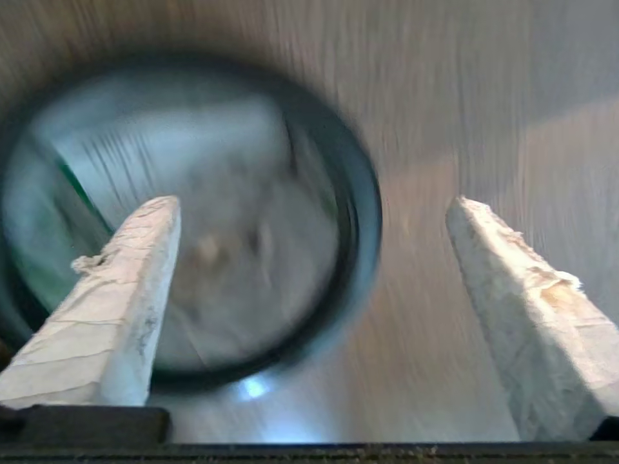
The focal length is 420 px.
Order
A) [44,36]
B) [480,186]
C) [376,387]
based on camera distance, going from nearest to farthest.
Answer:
[44,36]
[480,186]
[376,387]

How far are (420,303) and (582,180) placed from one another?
30.7cm

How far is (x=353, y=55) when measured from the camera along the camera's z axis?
49.3cm

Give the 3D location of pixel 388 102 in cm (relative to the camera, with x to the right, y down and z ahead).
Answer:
(9.8, -16.2, 53.0)

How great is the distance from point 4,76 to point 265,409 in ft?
2.101

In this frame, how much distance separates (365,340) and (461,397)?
11.10 inches

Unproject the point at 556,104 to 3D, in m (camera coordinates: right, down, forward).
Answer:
(0.335, -0.173, 0.586)

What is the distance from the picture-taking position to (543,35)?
21.11 inches

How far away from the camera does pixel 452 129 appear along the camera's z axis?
0.568 m

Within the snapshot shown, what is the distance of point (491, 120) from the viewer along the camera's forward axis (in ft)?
1.886

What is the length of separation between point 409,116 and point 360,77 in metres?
0.086

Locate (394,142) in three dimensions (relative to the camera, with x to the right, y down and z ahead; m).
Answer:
(0.111, -0.118, 0.557)

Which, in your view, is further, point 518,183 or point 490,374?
point 490,374

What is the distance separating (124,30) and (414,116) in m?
0.359

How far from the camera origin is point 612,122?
61.9 centimetres

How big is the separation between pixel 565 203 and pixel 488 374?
0.358 meters

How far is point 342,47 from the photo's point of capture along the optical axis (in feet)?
1.595

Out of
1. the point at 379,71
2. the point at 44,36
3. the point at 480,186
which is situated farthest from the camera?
the point at 480,186

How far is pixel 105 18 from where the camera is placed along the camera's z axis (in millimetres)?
423

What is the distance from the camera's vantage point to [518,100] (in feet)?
1.869

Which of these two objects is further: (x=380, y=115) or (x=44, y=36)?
(x=380, y=115)

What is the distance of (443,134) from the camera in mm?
568

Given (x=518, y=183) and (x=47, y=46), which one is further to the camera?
(x=518, y=183)
